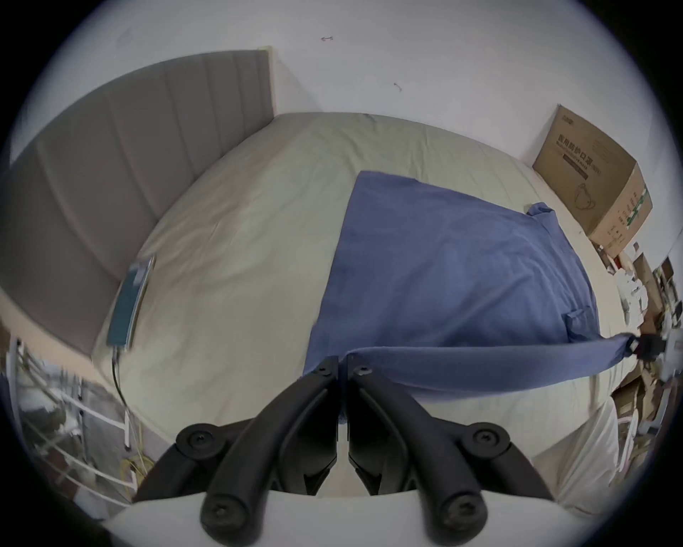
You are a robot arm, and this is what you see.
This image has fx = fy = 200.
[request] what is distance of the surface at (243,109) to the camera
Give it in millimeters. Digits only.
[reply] 510
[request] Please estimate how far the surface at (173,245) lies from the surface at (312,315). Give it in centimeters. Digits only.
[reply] 29.5
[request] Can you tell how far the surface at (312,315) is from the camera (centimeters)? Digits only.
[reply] 22.5
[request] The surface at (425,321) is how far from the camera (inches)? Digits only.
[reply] 8.7
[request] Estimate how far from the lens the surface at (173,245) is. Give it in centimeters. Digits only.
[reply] 28.1
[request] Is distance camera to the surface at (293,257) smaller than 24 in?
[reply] Yep
